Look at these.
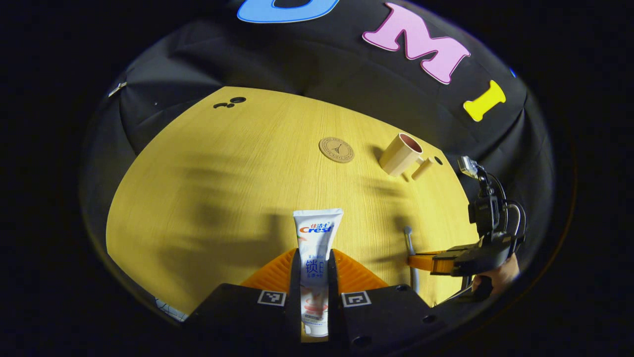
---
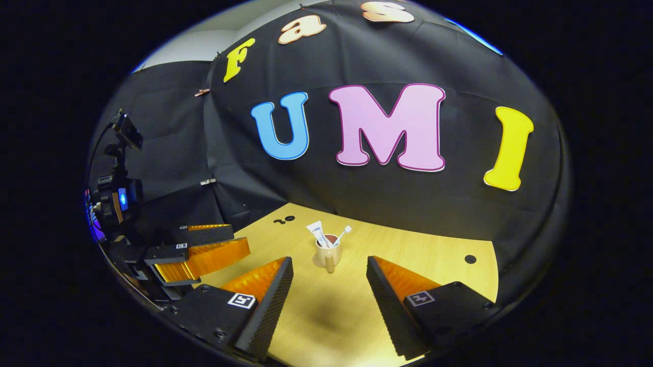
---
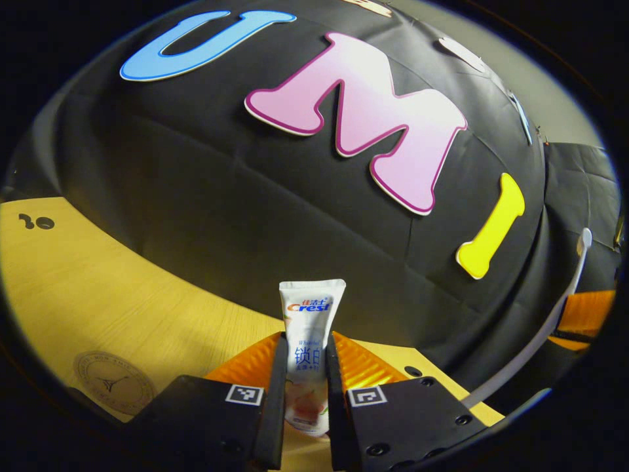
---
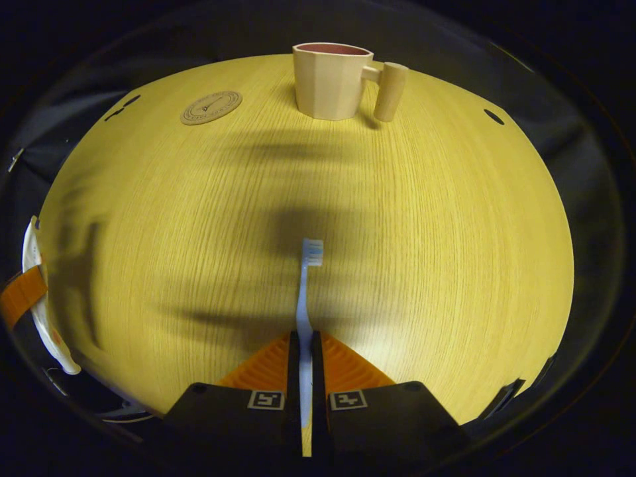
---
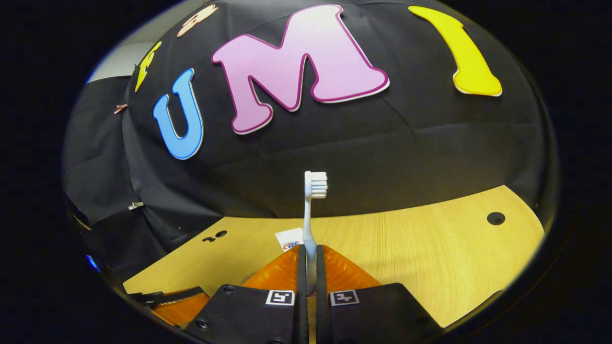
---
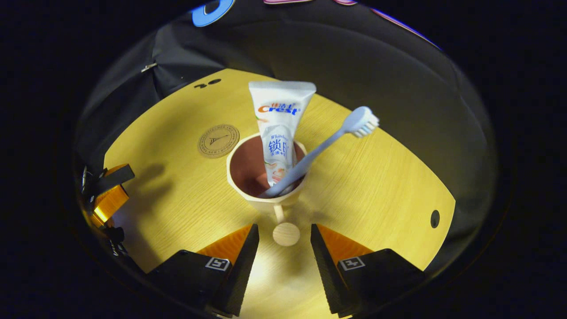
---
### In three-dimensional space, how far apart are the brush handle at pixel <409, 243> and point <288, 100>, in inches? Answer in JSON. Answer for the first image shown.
{"value_in": 22.7}

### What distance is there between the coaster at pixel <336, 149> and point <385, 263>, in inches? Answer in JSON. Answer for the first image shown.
{"value_in": 11.8}

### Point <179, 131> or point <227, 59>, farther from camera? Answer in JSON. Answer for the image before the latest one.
{"value": "point <179, 131>"}

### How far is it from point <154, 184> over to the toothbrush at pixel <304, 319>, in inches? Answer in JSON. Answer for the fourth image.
{"value_in": 8.6}

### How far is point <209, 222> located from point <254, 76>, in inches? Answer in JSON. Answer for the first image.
{"value_in": 21.0}

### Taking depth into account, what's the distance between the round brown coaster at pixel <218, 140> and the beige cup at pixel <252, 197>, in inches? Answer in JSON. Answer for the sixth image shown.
{"value_in": 8.1}

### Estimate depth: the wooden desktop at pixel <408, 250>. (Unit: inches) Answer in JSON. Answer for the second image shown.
{"value_in": 20.4}

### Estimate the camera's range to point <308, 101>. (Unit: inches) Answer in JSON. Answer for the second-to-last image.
{"value_in": 11.9}

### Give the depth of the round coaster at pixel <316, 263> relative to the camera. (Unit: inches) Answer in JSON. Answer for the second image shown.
{"value_in": 20.6}

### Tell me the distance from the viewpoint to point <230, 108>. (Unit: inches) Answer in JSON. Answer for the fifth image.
{"value_in": 14.1}

